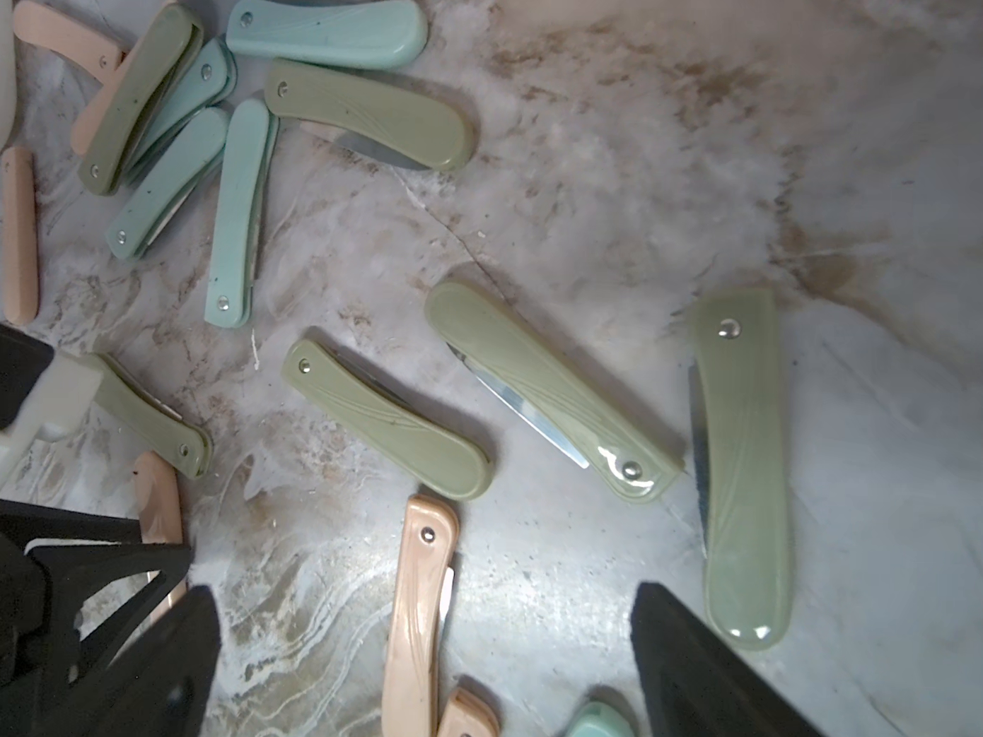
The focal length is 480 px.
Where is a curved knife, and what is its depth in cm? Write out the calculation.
Location: (520, 369)
Edges: (432, 289), (661, 493)
Apparent size = √((661 − 432)² + (493 − 289)²) = 307 px
Real size ≈ 9.8 cm
Depth = focal length × real size / apparent size = 480 × 9.8 / 307 = 15.3 cm
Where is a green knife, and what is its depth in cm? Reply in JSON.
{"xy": [732, 319], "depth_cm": 13.8}
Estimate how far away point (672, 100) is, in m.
0.15
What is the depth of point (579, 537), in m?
0.17
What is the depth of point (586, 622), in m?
0.17
